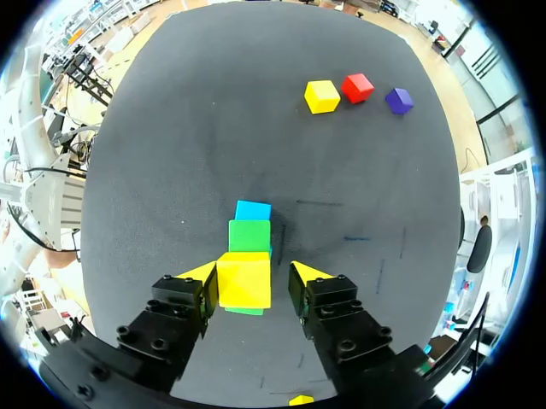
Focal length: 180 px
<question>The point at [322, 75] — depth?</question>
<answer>around 20.2 cm</answer>
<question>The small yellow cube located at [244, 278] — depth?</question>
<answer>around 9.5 cm</answer>
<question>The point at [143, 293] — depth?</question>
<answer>around 17.2 cm</answer>
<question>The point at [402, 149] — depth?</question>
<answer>around 19.6 cm</answer>
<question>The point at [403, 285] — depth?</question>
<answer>around 18.2 cm</answer>
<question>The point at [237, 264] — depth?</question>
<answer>around 9.5 cm</answer>
